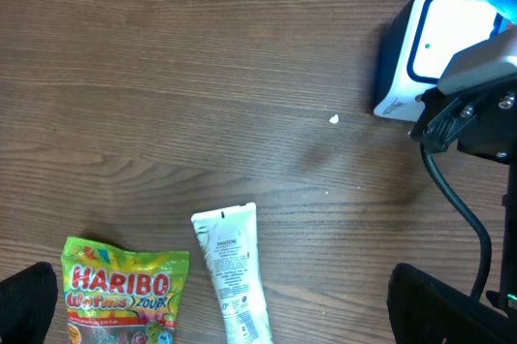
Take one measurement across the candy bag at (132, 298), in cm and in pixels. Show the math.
Real size ≈ 12.7 cm
Edges: (64, 289), (178, 304)
Apparent size = √((178 - 64)² + (304 - 289)²) = 115 px
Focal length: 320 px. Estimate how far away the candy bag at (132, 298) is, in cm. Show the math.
Distance from the camera = focal length · real size / apparent size = 320 · 12.7 / 115 = 35.3 cm
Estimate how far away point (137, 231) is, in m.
0.387
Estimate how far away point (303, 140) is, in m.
0.383
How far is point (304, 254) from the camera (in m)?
0.372
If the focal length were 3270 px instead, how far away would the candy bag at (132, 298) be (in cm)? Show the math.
Distance from the camera = focal length · real size / apparent size = 3270 · 12.7 / 115 = 361.1 cm
